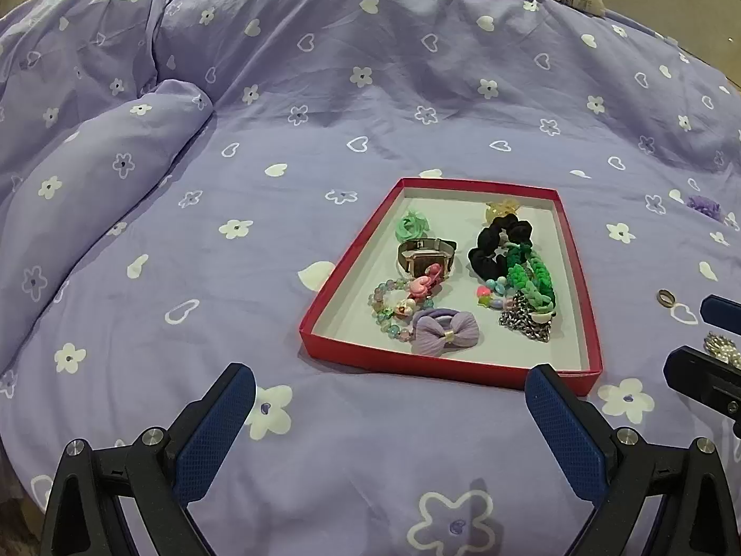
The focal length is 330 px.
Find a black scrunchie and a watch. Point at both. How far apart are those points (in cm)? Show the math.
Black scrunchie: at (485, 266), depth ≈ 29.0 cm
Watch: at (412, 261), depth ≈ 29.5 cm
Offset in the image plane ≈ 6.8 cm
Depth offset = 29.5 - 29.0 = 0.5 cm
Total distance = sqrt(offset in the image plane^2 + depth offset^2) = sqrt(6.8^2 + 0.5^2) = 6.8 cm
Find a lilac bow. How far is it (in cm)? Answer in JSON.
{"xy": [459, 331], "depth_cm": 23.5}
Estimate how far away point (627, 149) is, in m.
0.511
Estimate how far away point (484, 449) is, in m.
0.156
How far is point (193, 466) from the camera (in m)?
0.058
